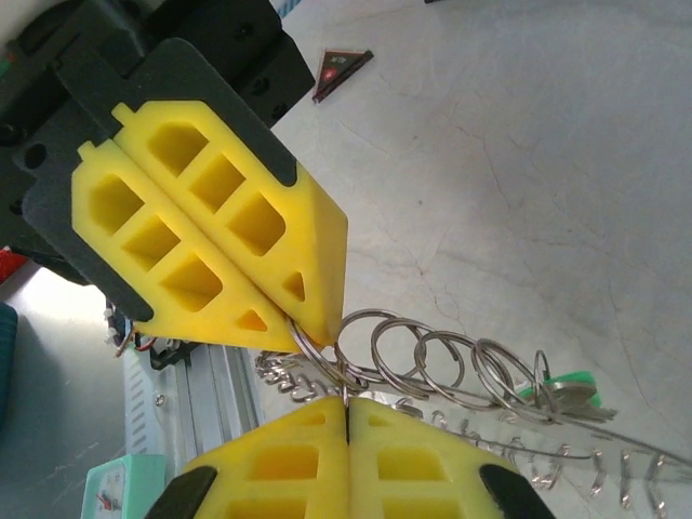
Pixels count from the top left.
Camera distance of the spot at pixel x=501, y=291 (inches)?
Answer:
9.6 inches
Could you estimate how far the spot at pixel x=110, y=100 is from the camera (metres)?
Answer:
0.087 metres
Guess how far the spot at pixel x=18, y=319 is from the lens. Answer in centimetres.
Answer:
62.1 centimetres
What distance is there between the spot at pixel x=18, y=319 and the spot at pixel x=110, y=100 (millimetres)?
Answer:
694 millimetres
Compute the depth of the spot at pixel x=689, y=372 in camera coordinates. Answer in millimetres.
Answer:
184 millimetres
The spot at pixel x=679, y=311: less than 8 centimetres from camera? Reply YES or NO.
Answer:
NO
